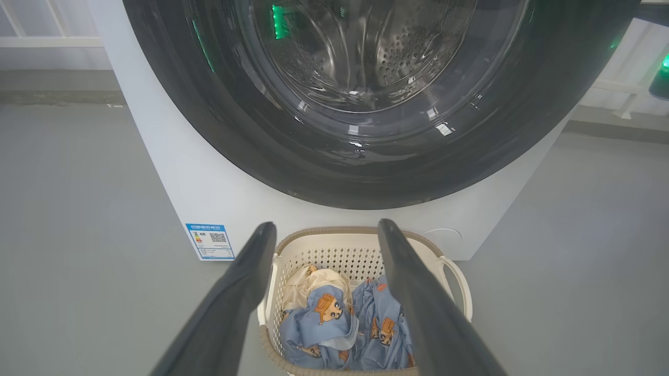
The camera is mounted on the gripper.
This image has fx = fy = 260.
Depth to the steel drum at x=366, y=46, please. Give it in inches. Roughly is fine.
13 in
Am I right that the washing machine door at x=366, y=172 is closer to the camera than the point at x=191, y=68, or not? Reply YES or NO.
NO
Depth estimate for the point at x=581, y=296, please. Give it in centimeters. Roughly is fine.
53 cm
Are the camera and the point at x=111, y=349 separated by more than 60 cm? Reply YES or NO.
NO
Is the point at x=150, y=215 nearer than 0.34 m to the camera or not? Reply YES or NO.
NO
